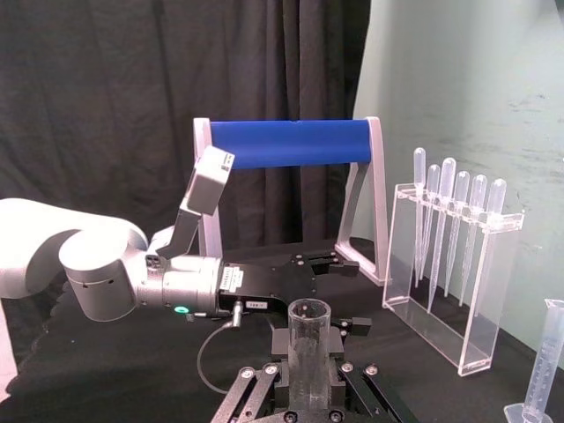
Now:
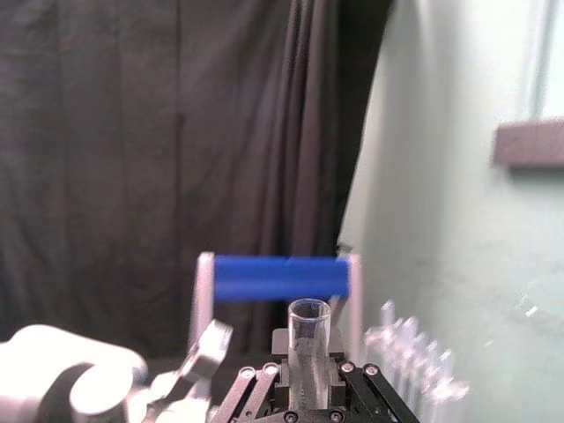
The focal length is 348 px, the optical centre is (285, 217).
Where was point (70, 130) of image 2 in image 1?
[34, 30]
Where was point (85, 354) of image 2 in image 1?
[72, 222]
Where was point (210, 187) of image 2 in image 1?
[203, 86]
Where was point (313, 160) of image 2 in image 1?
[315, 28]
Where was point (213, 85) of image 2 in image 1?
out of view
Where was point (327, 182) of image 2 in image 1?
[333, 54]
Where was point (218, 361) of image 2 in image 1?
[222, 183]
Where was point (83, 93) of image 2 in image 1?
out of view
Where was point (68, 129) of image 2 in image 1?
[30, 28]
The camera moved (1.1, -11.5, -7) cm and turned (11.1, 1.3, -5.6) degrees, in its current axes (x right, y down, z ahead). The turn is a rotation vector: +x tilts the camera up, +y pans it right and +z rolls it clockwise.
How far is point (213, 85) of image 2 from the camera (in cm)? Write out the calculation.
Match in image 1: out of view, so can't triangulate
Estimated depth: about 114.6 cm
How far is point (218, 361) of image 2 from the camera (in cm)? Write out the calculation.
Match in image 1: (222, 183)
Lens distortion: small
With the camera's turn undone = (222, 183) rotated by (-11.1, -1.3, 5.6) degrees = (214, 244)
Parallax in y = 244 - 361 = -117 px
Pixels from centre = 244 - 217 = 27 px
Depth = (focal length * move down - pixels from centre * move ahead) / parallax = (348 * (-11.5) - 27 * (-7)) / (-117) = (-4002 - (-189)) / (-117) = -3813 / (-117) = 32.6 cm
